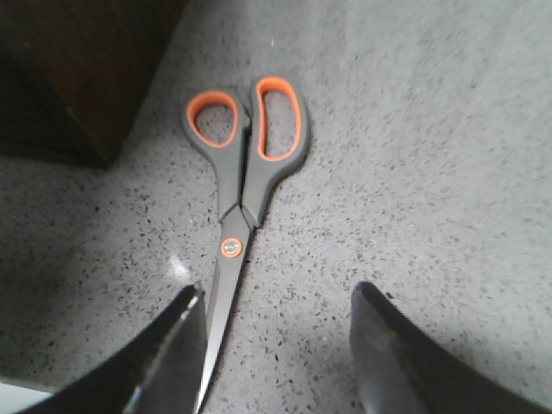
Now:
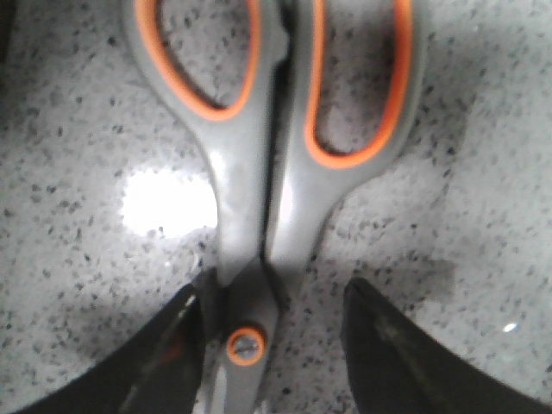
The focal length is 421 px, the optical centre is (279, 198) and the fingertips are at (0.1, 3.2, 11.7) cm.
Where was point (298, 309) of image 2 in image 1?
[261, 240]
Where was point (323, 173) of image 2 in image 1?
[267, 163]
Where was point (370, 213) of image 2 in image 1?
[295, 190]
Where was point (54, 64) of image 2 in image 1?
[146, 141]
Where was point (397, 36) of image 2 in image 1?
[295, 115]
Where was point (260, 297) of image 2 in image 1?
[239, 223]
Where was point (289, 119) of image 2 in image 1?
[251, 146]
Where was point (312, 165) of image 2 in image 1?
[261, 160]
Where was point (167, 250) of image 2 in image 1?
[191, 214]
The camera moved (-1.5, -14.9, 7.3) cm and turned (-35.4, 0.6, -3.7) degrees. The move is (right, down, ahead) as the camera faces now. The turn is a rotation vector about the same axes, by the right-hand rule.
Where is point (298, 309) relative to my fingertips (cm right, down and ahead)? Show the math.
Match in image 1: (261, 240)
Lens distortion: small
With the camera's turn undone = (261, 240) rotated by (35.4, -0.6, 3.7) degrees = (260, -44)
Parallax in y = -44 - 309 = -353 px
Pixels from centre = -44 - 198 = -242 px
Depth = (focal length * move down - pixels from centre * move ahead) / parallax = (421 * (-14.9) - (-242) * 7.3) / (-353) = (-6272.9 - (-1766.6)) / (-353) = -4506.3 / (-353) = 12.8 cm
Right of the camera = (x - centre x) * depth / focal length = (298 - 279) * 12.8 / 421 = 0.6 cm
Down from the camera = (y - centre y) * depth / focal length = (309 - 198) * 12.8 / 421 = 3.4 cm
From the fingertips = (right, down, depth) - fingertips = (0.6, 3.4, 12.8) - (0.1, 3.2, 11.7) = (0.5, 0.2, 1.1) cm
Would closing now pinch that exact spot? maybe
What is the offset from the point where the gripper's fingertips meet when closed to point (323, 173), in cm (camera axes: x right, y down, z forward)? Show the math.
Match in image 1: (267, 163)
Lens distortion: small
With the camera's turn undone = (267, 163) rotated by (35.4, -0.6, 3.7) degrees = (272, -158)
Parallax in y = -158 - 173 = -331 px
Pixels from centre = -158 - 198 = -356 px
Depth = (focal length * move down - pixels from centre * move ahead) / parallax = (421 * (-14.9) - (-356) * 7.3) / (-331) = (-6272.9 - (-2598.8)) / (-331) = -3674.1 / (-331) = 11.1 cm
Right of the camera = (x - centre x) * depth / focal length = (323 - 279) * 11.1 / 421 = 1.2 cm
Down from the camera = (y - centre y) * depth / focal length = (173 - 198) * 11.1 / 421 = -0.7 cm
From the fingertips = (right, down, depth) - fingertips = (1.2, -0.7, 11.1) - (0.1, 3.2, 11.7) = (1.1, -3.9, -0.6) cm
Would closing now pinch that exact spot? no
